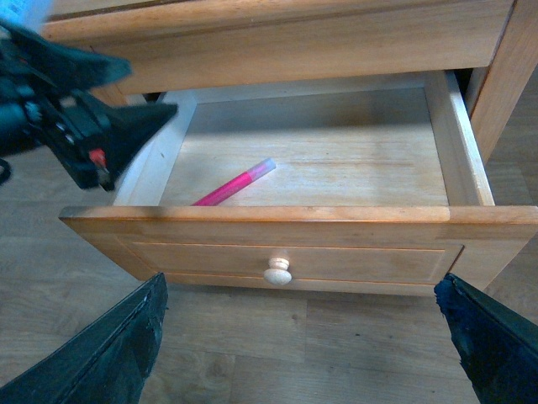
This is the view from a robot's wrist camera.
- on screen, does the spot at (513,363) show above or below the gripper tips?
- In the image, the spot at (513,363) is below the gripper tips.
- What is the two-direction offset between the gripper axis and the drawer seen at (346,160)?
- Go 8.4 cm to the right and 8.6 cm down.
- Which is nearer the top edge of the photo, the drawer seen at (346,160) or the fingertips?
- The drawer seen at (346,160) is closer to the top edge than the fingertips.
